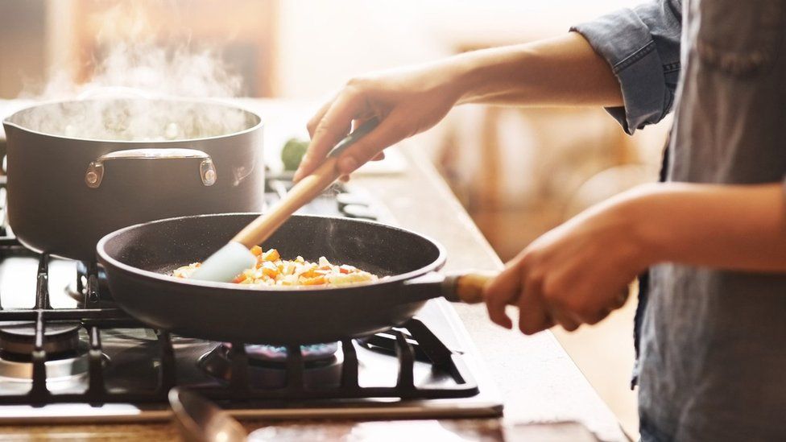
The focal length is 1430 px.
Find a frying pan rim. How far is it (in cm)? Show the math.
Location: (253, 289)
Edges: (98, 258), (444, 262)
Size in the image = √((444 - 98)² + (262 - 258)²) = 346 px
True size ≈ 26.9 cm
Distance = focal length × true size / size in the image = 1430 × 26.9 / 346 = 111.2 cm
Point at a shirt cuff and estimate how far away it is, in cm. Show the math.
Location: (630, 67)
Edges: (610, 14), (653, 123)
Size in the image = √((653 - 610)² + (123 - 14)²) = 117 px
True size ≈ 10.6 cm
Distance = focal length × true size / size in the image = 1430 × 10.6 / 117 = 129.6 cm
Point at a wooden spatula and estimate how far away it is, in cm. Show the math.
Location: (275, 216)
Edges: (202, 279), (378, 121)
Size in the image = √((378 - 202)² + (279 - 121)²) = 237 px
True size ≈ 19.7 cm
Distance = focal length × true size / size in the image = 1430 × 19.7 / 237 = 118.9 cm
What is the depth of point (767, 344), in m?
1.060
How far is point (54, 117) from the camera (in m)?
1.413
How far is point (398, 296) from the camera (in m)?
1.118
